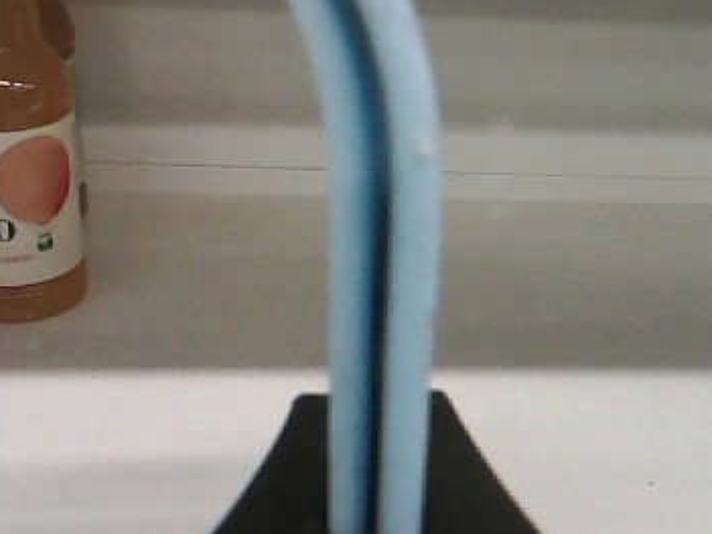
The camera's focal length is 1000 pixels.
depth of pixel (276, 267):
0.551 m.
depth excess of pixel (637, 240) over pixel (252, 401):
0.141 m.
camera depth of pixel (587, 287):
0.554 m.
